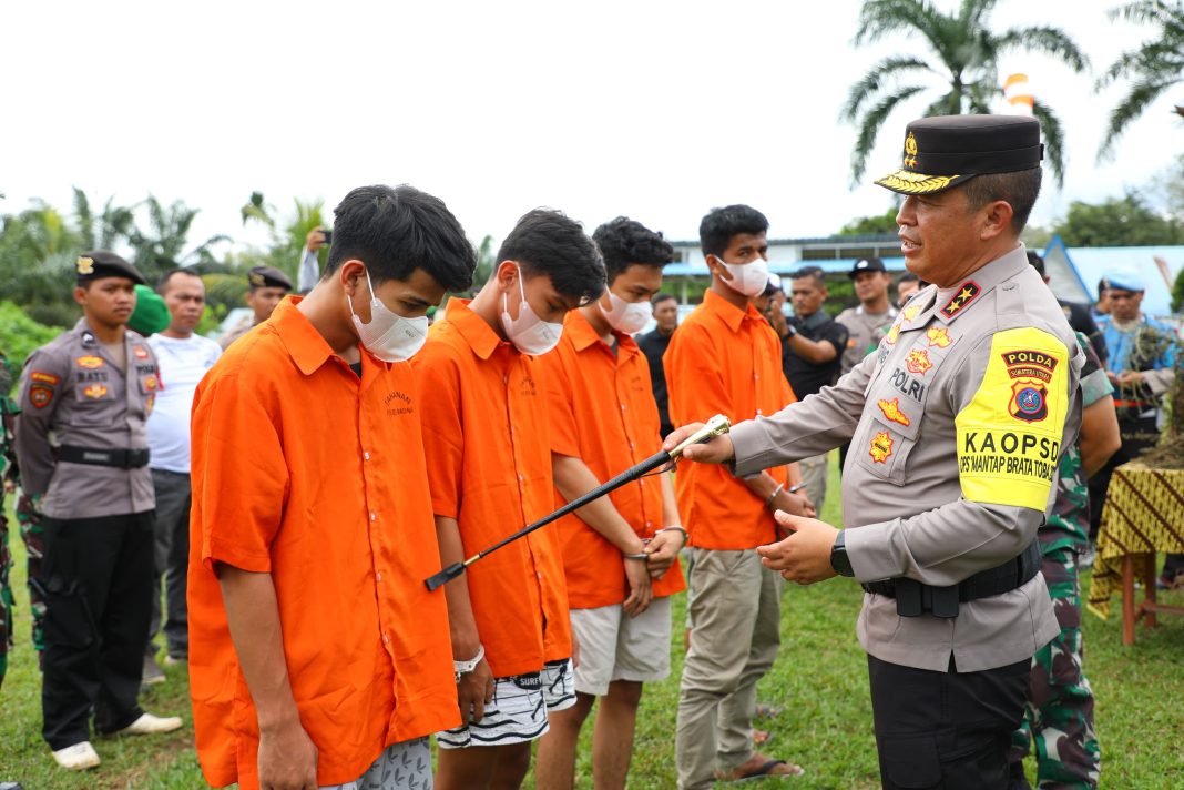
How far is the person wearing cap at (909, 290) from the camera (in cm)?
752.7
